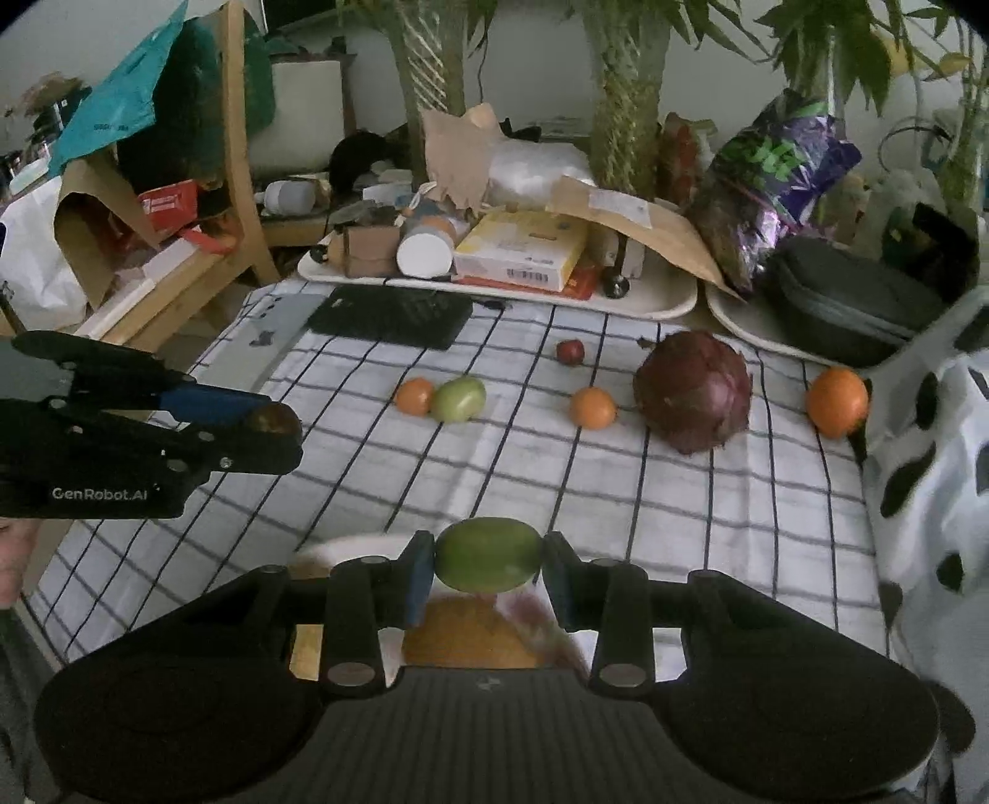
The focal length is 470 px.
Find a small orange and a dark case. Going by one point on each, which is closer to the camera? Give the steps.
Small orange: pixel (415, 396), depth ~ 31.7 cm
Dark case: pixel (847, 303), depth ~ 27.5 cm
Depths: 27.5 < 31.7
Closer: dark case
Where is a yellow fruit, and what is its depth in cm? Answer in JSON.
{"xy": [470, 631], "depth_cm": 18.4}
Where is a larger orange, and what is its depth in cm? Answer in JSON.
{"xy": [838, 402], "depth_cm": 26.2}
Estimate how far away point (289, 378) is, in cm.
36.6
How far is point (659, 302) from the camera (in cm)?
39.2
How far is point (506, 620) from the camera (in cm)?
19.5
